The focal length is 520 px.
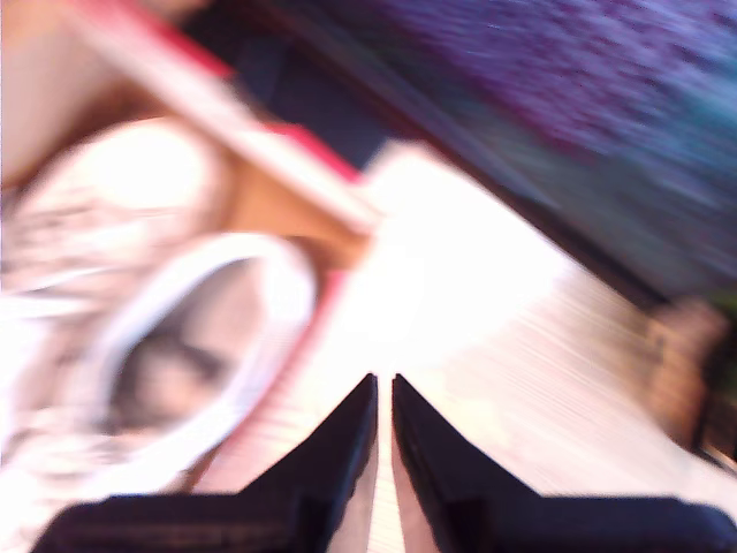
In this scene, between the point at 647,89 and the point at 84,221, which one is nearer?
the point at 647,89

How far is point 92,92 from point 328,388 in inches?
9.53

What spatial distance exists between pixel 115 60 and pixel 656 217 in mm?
298

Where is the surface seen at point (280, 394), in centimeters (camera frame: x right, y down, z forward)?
(-6.4, 8.0, 35.3)

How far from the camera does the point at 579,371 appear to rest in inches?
15.32

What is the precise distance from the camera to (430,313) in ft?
1.24

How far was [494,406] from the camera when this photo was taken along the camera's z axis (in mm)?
375

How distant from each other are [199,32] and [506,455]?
367mm

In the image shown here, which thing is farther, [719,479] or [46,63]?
[719,479]

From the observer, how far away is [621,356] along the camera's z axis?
1.301 ft

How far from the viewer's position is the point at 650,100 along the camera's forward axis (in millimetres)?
185

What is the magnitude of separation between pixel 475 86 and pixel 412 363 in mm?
204

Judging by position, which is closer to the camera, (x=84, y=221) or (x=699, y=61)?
(x=699, y=61)

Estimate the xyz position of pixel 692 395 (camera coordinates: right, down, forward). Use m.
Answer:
(0.241, 0.091, 0.400)

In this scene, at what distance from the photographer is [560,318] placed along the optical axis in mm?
394

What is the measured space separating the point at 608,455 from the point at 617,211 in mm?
222

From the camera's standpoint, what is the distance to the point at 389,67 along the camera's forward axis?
247mm

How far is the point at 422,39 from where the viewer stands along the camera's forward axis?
22.2 cm

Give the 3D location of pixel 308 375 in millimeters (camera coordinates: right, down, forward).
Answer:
(-46, 68, 358)

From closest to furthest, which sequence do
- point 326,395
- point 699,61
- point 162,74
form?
point 699,61 → point 162,74 → point 326,395

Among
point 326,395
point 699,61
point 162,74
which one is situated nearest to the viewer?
point 699,61

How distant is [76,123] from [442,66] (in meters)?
0.24

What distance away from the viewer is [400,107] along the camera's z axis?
265 millimetres
